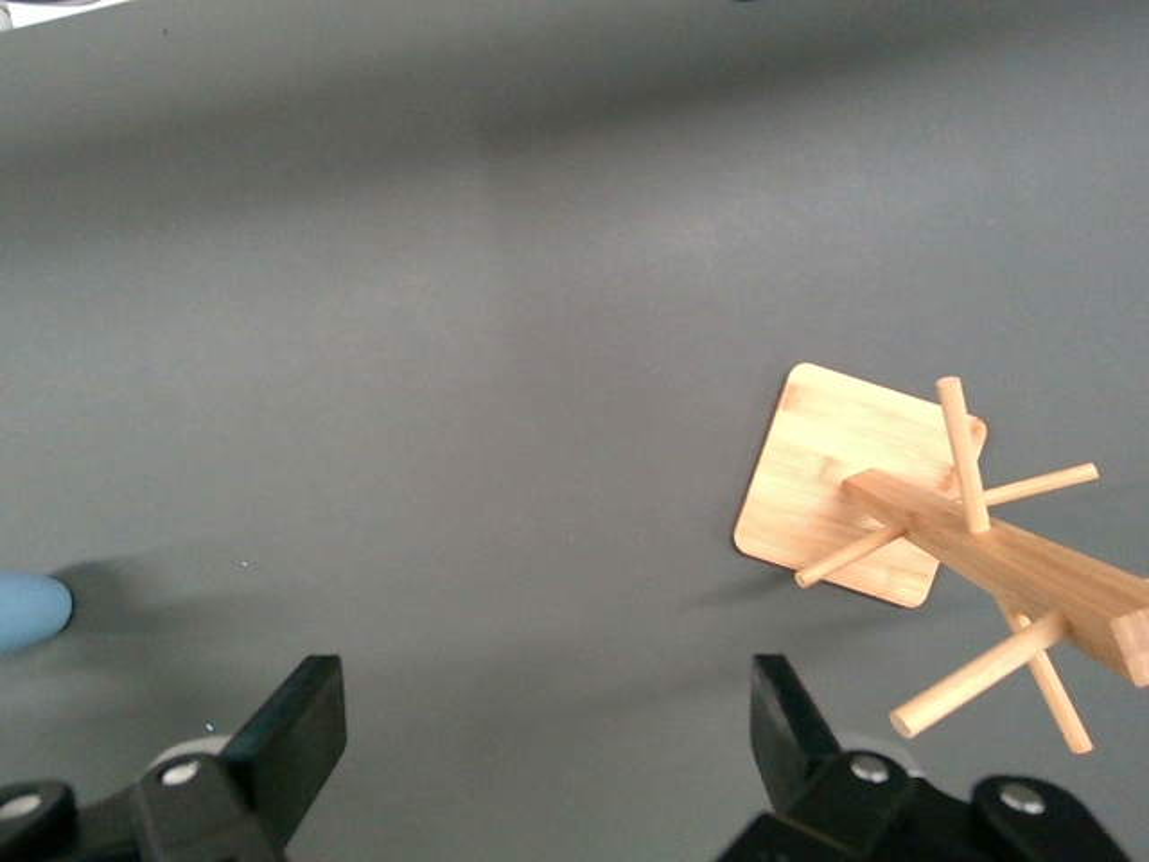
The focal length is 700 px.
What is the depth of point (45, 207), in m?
0.61
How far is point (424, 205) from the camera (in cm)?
58.2
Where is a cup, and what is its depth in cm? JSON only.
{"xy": [27, 609], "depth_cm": 58.7}
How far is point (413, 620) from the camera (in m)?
0.61
